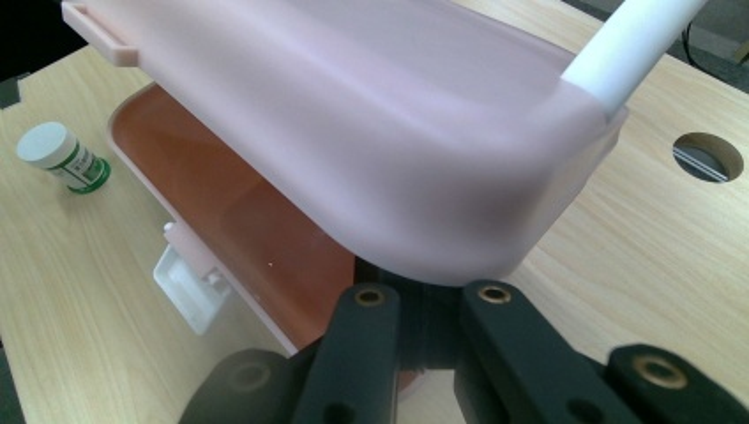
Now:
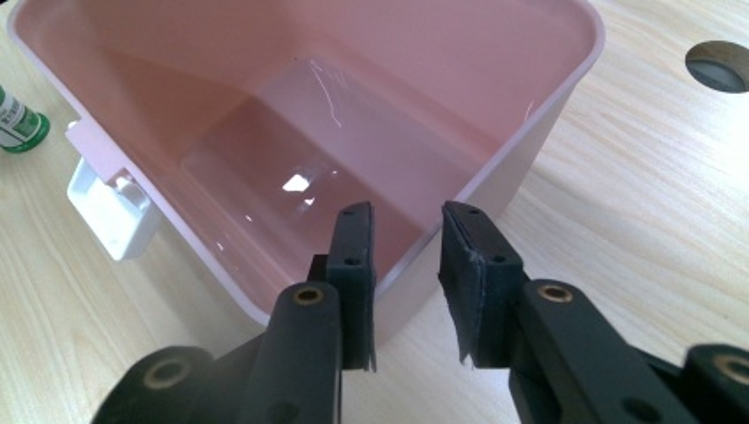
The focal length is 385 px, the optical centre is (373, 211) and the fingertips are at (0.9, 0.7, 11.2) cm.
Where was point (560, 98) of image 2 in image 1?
[553, 217]
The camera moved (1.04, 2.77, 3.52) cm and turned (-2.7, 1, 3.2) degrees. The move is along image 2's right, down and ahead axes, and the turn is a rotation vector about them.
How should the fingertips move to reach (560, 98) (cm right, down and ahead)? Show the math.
Match in image 1: (553, 217)
Lens distortion: small
Without the rotation = (553, 217) rotated by (2.7, -1, -3.2) degrees = (545, 189)
Disparity in y = 189 − 98 = 91 px
Pixels from centre = 189 − 211 = -22 px
Depth = (focal length × move down − pixels from centre × move ahead) ÷ disparity = (385 × 2.77 − (-22) × 3.52) ÷ 91 = (1066.45 − (-77.44)) ÷ 91 = 1143.89 ÷ 91 = 12.6 cm
Right of the camera = (x − centre x) × depth ÷ focal length = (560 − 373) × 12.6 ÷ 385 = 6.1 cm
Down from the camera = (y − centre y) × depth ÷ focal length = (98 − 211) × 12.6 ÷ 385 = -3.7 cm
From the fingertips = (right, down, depth) − fingertips = (6.1, -3.7, 12.6) − (0.9, 0.7, 11.2) = (5.2, -4.4, 1.4) cm
If I closed now, would that point be between the fingertips? no
